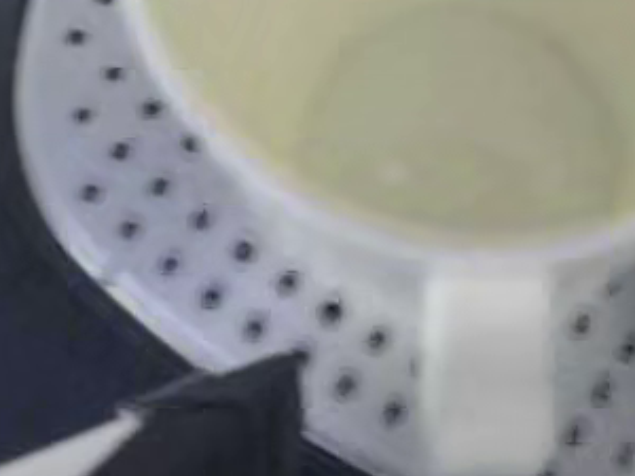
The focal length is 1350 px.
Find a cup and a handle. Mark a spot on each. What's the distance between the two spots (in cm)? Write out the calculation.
Cup: pixel (477, 83), depth ≈ 21.5 cm
Handle: pixel (485, 390), depth ≈ 14.9 cm
Difference across the image ≈ 4.9 cm
Depth difference = 21.5 − 14.9 = 6.6 cm
Distance = √(difference across the image² + depth difference²) = √(4.9² + 6.6²) = 8.2 cm
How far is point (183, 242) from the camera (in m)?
0.226
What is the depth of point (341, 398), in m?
0.224
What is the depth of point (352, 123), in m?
0.213
